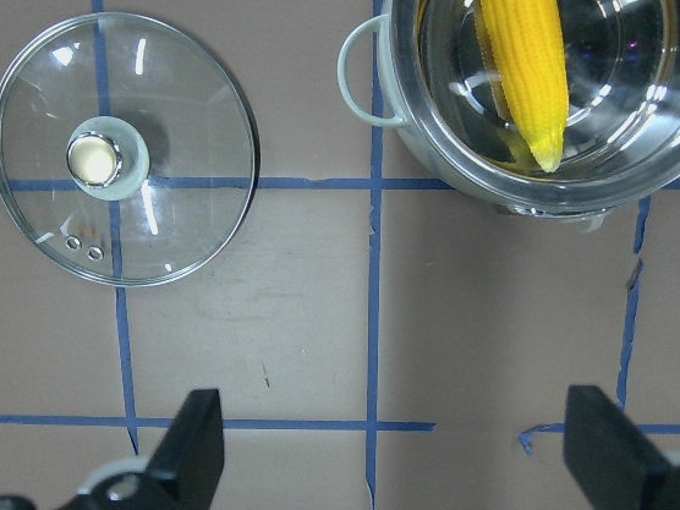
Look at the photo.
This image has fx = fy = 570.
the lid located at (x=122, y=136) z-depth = 18.5 in
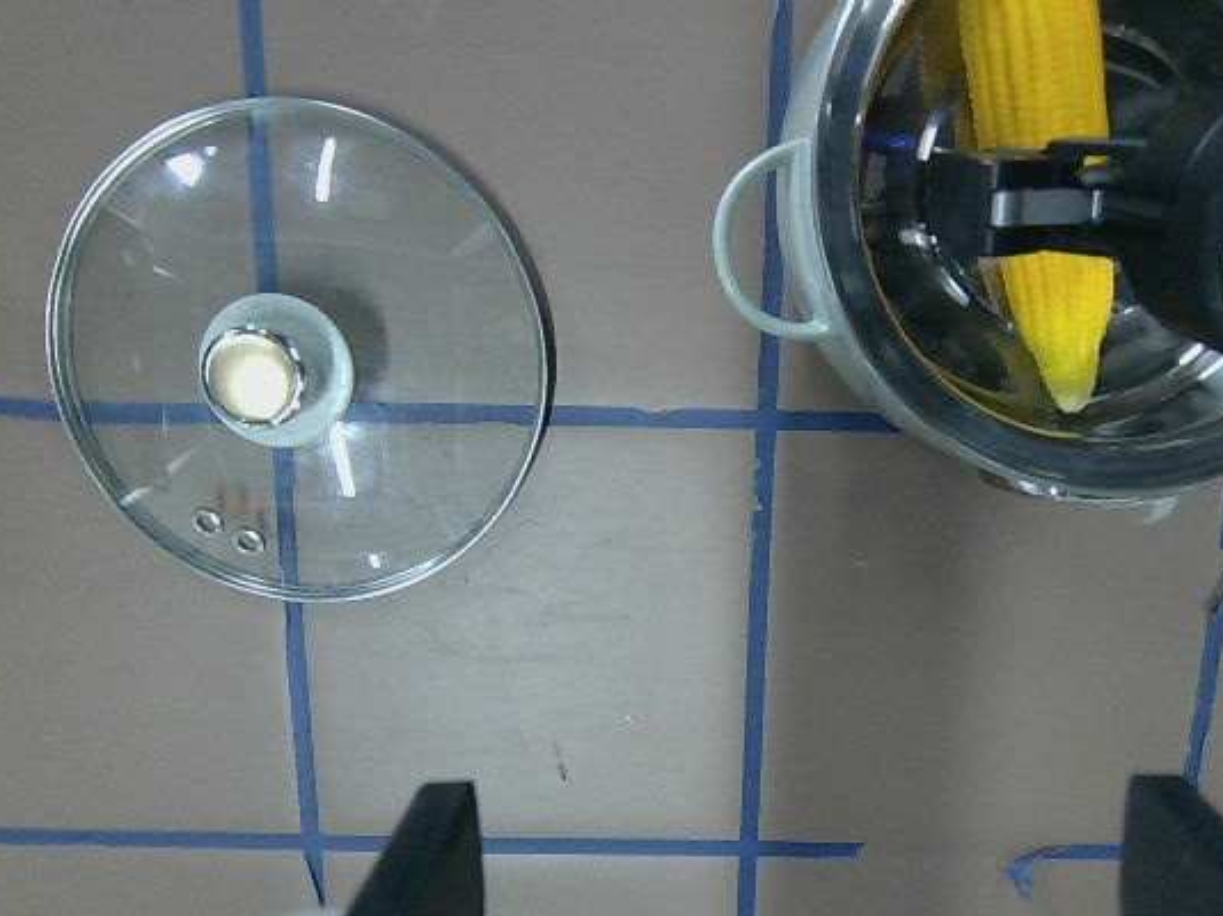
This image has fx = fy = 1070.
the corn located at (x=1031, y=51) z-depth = 15.8 in
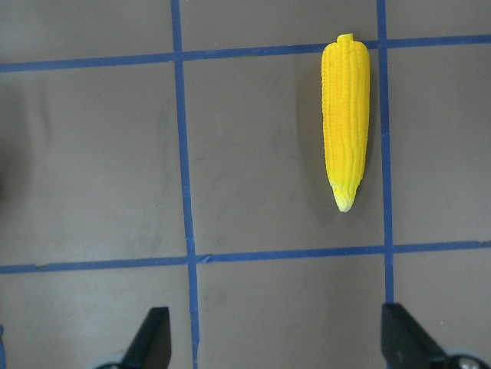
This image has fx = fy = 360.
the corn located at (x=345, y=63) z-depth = 14.5 in
